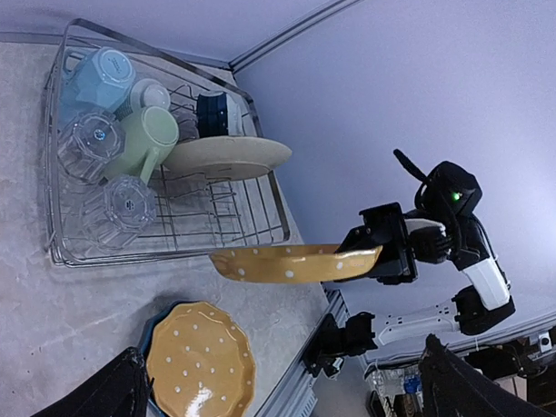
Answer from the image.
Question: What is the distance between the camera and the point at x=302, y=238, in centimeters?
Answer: About 94.4 cm.

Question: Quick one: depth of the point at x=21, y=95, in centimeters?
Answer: 31.6 cm.

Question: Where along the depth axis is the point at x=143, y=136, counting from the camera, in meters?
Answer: Its depth is about 0.343 m.

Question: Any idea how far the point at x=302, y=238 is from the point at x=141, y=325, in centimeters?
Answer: That's roughly 61.9 cm.

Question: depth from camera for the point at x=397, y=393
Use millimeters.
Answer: Roughly 920 mm.

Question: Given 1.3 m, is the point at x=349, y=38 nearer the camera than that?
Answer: Yes

